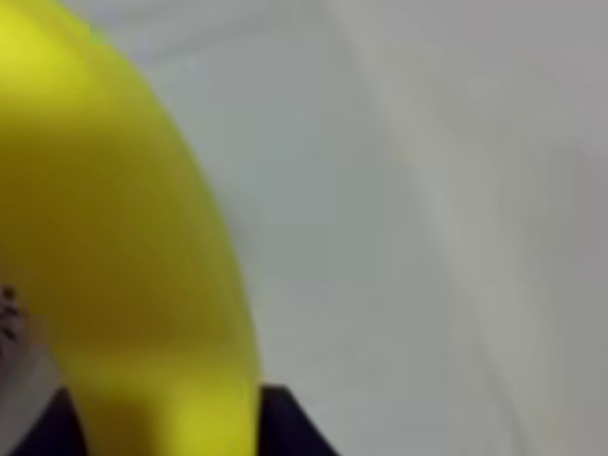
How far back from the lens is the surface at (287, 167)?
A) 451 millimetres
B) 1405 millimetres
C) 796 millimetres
A
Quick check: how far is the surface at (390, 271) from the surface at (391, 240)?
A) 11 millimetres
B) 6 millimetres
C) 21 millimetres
C
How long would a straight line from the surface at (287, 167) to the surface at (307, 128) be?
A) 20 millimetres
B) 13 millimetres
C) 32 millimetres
C
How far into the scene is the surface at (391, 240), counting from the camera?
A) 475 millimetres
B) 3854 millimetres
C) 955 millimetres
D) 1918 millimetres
A
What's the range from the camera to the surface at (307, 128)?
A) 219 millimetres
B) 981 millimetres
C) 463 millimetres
C
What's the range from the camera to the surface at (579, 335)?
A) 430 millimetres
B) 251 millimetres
A
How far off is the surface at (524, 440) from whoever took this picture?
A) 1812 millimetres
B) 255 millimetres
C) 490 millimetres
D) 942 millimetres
C
